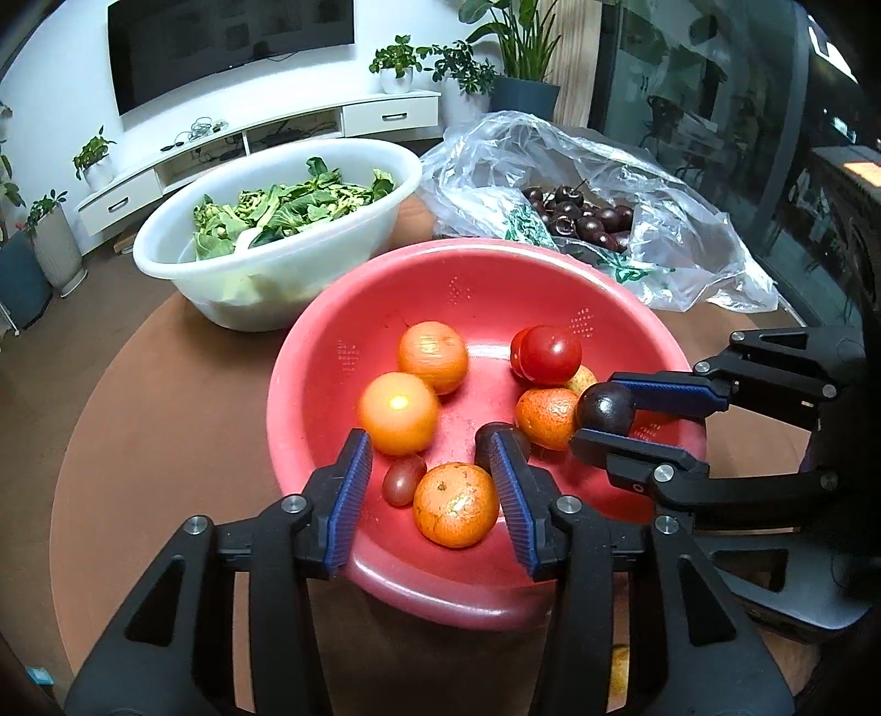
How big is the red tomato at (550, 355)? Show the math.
Physical size ~ 2.9 cm
Edge pixels: (550, 326), (550, 386)
Size in pixels = 386 - 326 = 60 px
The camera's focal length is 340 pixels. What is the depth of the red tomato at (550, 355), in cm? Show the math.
Depth = focal length * physical size / size in pixels = 340 * 2.9 / 60 = 16.4 cm
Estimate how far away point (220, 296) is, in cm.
17.5
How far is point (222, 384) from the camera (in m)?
0.195
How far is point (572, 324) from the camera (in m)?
0.191
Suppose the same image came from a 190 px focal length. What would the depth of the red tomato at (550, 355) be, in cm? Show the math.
Depth = focal length * physical size / size in pixels = 190 * 2.9 / 60 = 9.2 cm
